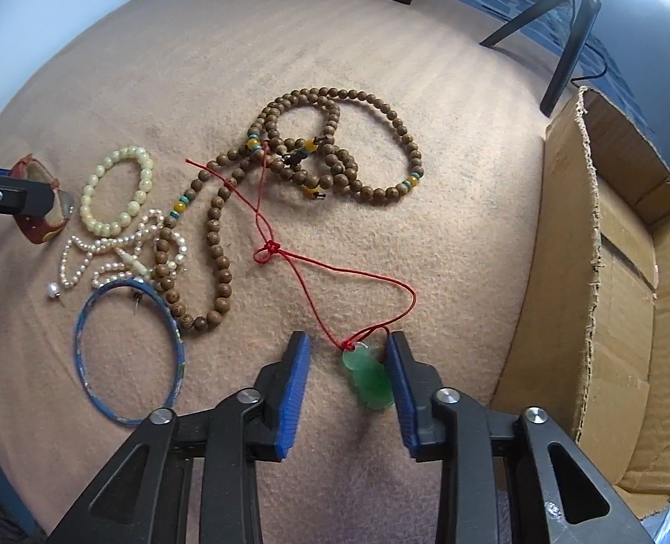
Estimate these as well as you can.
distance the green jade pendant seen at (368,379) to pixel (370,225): 7.1 cm
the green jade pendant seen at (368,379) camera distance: 11.7 cm
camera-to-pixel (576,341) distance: 7.1 cm
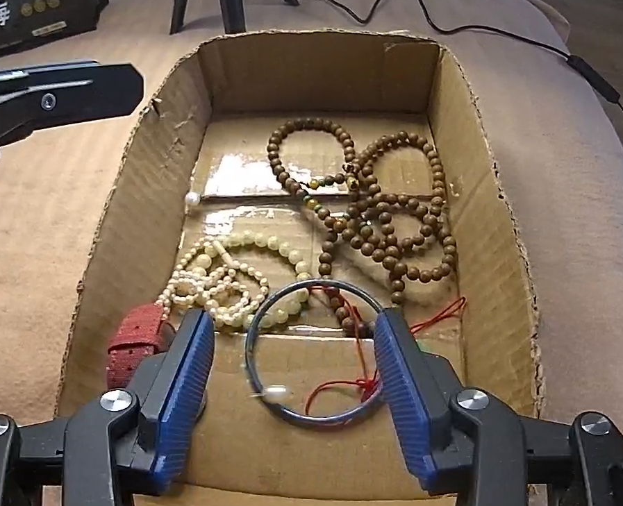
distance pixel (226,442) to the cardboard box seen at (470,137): 19.3 cm
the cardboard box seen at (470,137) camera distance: 20.7 cm
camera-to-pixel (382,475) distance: 17.1 cm
